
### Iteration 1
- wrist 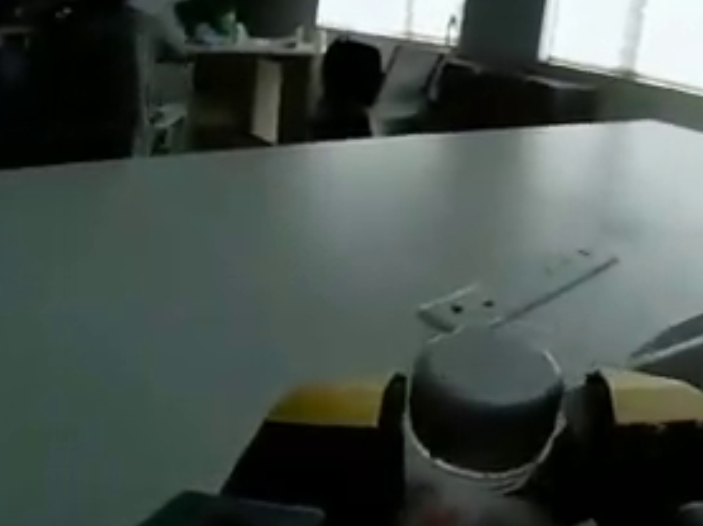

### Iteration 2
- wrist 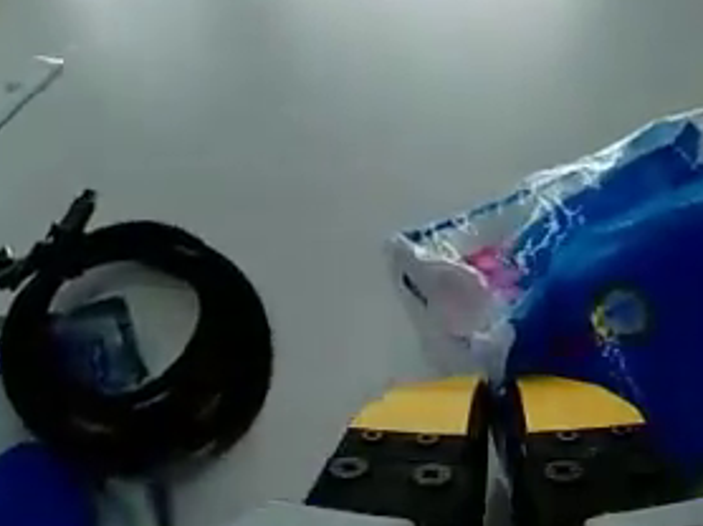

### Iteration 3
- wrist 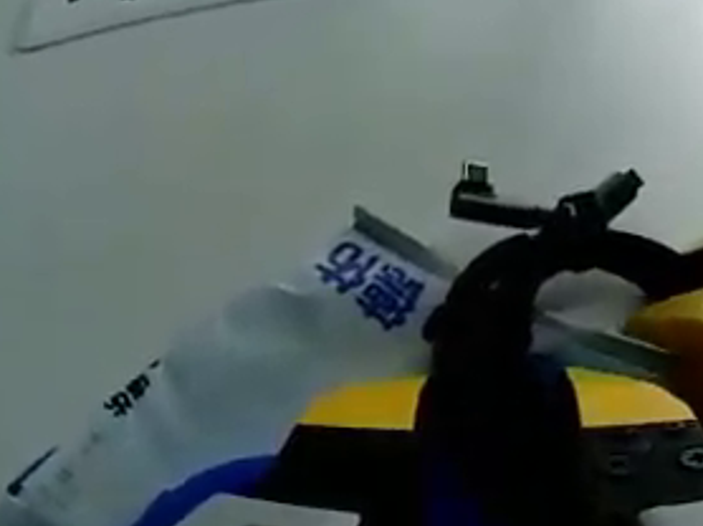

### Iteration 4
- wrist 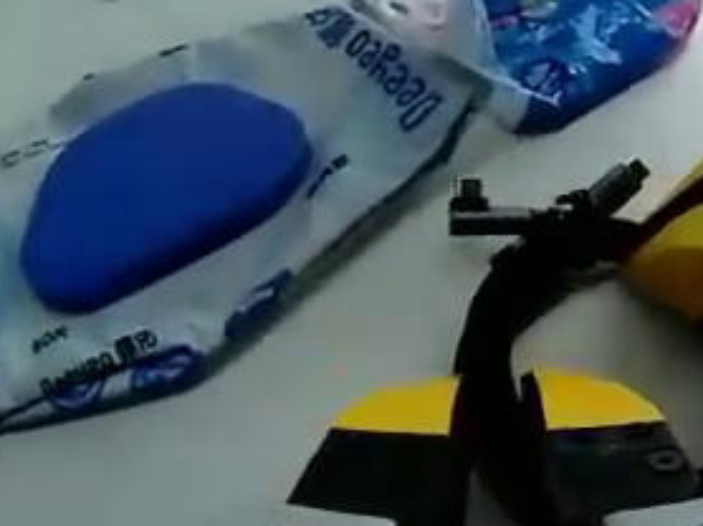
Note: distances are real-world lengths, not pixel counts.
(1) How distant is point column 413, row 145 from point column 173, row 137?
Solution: about 8.4 centimetres
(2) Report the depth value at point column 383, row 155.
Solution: about 16.6 centimetres
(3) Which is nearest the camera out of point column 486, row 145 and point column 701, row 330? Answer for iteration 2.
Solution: point column 701, row 330
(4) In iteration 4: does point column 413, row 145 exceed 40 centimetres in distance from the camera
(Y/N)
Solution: N
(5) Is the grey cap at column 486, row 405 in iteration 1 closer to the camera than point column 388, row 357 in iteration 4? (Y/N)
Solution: Y
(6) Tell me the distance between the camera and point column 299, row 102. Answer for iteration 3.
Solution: about 19.8 centimetres
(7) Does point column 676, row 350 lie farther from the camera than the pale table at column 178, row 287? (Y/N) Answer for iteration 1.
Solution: N
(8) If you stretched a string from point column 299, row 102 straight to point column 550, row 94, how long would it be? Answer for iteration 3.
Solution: about 10.7 centimetres
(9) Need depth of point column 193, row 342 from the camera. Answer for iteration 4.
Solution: about 14.6 centimetres
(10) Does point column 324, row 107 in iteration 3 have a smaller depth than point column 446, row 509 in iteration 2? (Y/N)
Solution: N
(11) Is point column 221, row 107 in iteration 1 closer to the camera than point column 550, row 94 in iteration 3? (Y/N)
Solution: N
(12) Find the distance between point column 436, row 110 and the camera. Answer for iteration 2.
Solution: about 25.1 centimetres
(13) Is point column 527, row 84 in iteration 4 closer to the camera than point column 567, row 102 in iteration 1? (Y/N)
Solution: Y
